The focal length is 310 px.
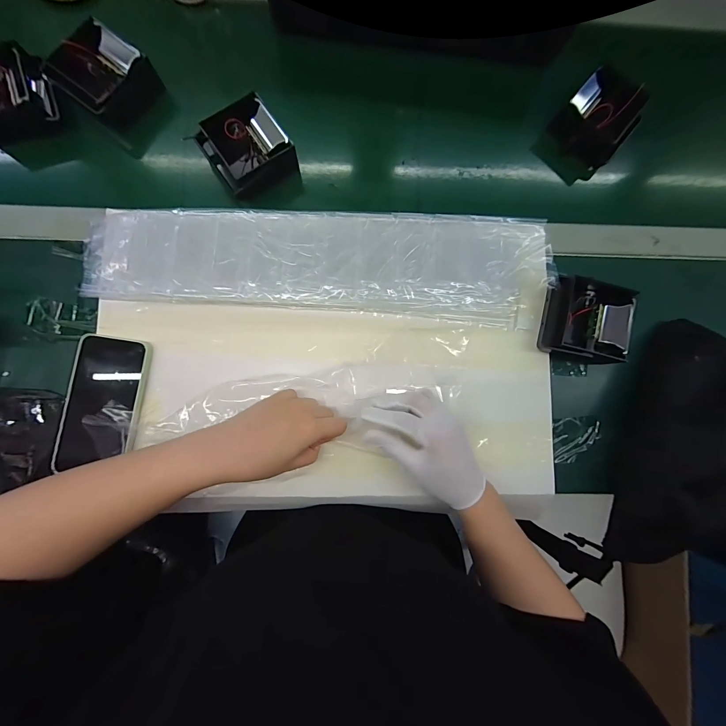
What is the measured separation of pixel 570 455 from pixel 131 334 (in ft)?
1.786

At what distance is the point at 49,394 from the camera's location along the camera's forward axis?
1.174 feet

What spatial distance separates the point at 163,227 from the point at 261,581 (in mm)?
436

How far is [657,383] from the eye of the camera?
371 millimetres

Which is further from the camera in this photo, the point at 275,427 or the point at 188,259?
the point at 188,259

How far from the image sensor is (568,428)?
1.265 ft

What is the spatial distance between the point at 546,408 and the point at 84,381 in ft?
1.787

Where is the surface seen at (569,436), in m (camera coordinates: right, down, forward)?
(0.252, 0.090, 0.383)

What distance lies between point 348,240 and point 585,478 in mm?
415

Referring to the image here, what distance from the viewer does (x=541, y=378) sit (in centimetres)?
39.5

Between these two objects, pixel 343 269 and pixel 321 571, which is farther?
pixel 321 571

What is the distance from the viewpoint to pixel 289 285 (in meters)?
0.355

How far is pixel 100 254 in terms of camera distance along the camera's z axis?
0.364 meters

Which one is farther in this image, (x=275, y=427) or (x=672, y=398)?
(x=672, y=398)

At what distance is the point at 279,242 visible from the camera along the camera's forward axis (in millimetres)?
356

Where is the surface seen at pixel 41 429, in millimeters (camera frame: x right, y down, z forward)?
(-359, 74, 351)

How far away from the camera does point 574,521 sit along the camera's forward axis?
0.395m

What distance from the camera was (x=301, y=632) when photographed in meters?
0.369

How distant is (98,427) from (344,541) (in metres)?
0.314

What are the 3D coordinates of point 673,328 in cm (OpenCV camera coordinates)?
(36.9, -4.1, 37.3)

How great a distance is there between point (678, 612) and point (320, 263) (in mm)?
861
